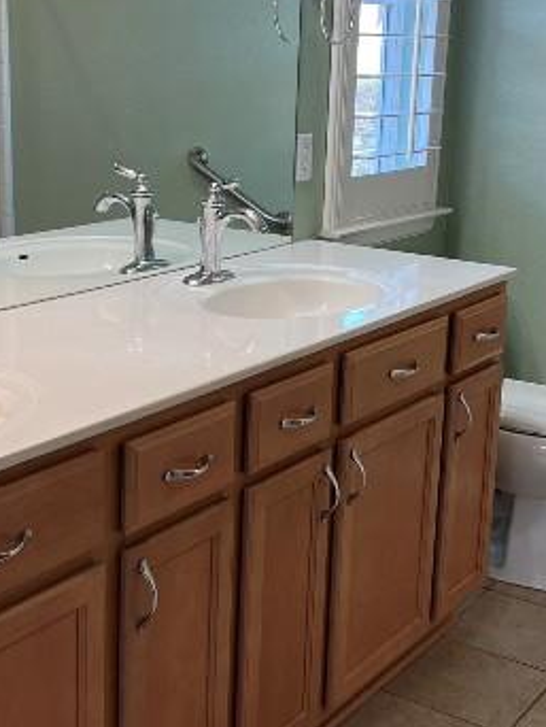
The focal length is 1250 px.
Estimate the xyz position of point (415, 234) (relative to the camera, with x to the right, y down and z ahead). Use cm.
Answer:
(40, -36, 351)

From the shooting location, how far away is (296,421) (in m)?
2.09

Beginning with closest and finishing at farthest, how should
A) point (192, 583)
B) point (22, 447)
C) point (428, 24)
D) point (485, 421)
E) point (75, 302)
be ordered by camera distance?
point (22, 447)
point (192, 583)
point (75, 302)
point (485, 421)
point (428, 24)

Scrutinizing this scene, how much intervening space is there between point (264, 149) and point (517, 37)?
1.01 m

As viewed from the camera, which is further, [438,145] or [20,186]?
[438,145]

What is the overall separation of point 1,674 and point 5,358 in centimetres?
53

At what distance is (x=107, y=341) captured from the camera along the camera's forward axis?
80.7 inches

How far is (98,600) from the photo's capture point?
5.61ft

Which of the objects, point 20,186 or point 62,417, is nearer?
point 62,417

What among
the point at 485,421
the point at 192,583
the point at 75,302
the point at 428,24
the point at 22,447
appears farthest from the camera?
the point at 428,24

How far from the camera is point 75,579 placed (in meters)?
1.66

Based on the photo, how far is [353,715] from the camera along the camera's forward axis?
8.52ft

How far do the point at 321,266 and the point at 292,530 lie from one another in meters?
0.78

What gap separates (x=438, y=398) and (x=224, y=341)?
2.10 feet

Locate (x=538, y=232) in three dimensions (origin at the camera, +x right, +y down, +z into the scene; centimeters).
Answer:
(75, -37, 355)

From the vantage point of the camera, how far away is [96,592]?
170 cm

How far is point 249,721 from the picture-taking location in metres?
2.13

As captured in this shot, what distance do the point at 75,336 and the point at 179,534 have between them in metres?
0.41

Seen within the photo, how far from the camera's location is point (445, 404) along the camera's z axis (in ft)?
8.51

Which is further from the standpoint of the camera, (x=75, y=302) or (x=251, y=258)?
(x=251, y=258)

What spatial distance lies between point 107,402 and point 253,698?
0.69 m

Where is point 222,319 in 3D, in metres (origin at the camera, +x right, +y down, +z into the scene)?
(-0.09, -0.08, 2.25)

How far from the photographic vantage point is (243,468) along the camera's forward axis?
6.53ft
